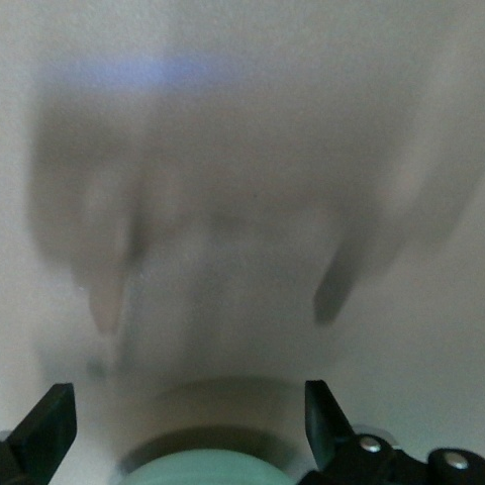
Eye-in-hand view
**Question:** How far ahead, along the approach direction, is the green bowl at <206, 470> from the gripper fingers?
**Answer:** 0.012 m ahead.

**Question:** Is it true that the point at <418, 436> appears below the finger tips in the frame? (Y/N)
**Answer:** Y.

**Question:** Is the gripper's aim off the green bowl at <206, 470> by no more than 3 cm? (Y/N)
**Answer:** N

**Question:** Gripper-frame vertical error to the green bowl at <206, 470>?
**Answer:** Move 0.047 m down.

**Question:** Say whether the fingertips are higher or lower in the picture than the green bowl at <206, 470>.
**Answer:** The fingertips are higher in the picture.

